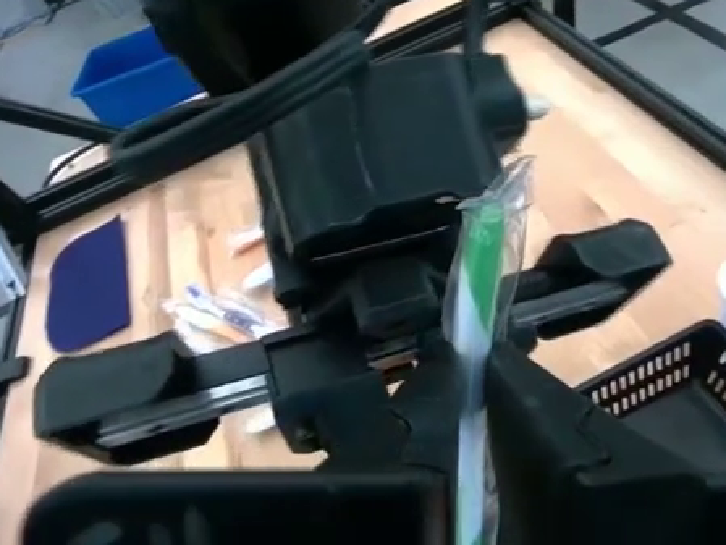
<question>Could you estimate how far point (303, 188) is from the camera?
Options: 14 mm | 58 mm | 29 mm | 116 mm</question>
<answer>116 mm</answer>
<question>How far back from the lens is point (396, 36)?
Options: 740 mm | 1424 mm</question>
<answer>740 mm</answer>
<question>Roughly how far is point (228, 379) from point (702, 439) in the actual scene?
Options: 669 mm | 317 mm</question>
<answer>317 mm</answer>
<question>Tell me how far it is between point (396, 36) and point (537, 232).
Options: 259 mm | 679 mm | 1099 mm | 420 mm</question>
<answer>420 mm</answer>
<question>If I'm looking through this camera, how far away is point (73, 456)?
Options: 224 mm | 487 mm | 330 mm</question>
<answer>487 mm</answer>
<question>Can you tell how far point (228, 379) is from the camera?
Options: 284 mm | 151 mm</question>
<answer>151 mm</answer>
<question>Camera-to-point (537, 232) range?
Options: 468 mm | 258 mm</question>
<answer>468 mm</answer>
